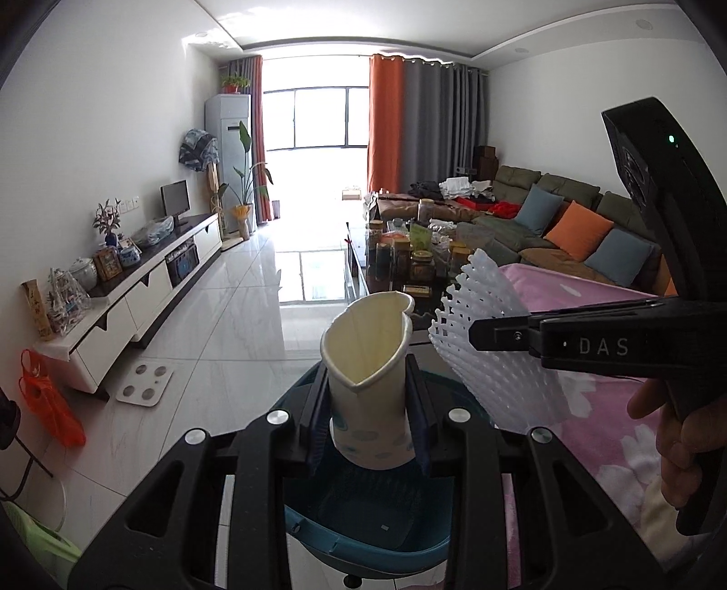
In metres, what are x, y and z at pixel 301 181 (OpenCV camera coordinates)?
(-0.977, -1.658, 3.833)

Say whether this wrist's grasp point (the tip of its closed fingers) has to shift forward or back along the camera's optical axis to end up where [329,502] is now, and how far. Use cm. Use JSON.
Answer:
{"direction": "forward", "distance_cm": 13.8}

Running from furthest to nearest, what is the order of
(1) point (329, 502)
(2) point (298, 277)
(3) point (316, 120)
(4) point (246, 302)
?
(3) point (316, 120) > (2) point (298, 277) > (4) point (246, 302) > (1) point (329, 502)

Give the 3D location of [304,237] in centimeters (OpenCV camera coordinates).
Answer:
(-69.1, -62.3, 301.1)

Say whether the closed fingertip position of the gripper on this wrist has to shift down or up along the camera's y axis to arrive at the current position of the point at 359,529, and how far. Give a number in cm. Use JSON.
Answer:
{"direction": "down", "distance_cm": 23.5}

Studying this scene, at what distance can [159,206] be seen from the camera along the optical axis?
1.846 meters

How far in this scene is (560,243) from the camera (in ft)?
5.316

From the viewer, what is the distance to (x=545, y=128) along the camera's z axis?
2096 millimetres

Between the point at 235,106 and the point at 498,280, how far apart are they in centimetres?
346.3

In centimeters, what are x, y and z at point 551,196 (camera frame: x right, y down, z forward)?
(150.8, -79.2, 182.1)

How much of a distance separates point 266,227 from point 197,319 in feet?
6.872

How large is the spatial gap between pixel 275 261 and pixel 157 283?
3.697ft

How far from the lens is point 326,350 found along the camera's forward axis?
0.341 feet

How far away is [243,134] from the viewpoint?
8.260 ft

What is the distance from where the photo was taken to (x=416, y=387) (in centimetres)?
9.2

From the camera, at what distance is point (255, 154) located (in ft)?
9.668

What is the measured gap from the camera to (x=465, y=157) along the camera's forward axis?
10.918 ft

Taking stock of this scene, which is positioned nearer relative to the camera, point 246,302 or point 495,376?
point 495,376

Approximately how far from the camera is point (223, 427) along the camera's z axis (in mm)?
879

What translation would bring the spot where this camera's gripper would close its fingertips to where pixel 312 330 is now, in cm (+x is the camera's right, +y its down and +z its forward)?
(-29.8, 16.8, 138.2)

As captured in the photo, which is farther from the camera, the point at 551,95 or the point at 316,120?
the point at 316,120

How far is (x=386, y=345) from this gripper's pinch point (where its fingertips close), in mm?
17

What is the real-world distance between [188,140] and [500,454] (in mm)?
3140

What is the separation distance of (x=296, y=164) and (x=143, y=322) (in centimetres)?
320.7

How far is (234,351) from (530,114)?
3539 millimetres

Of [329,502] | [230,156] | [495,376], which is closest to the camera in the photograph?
[495,376]
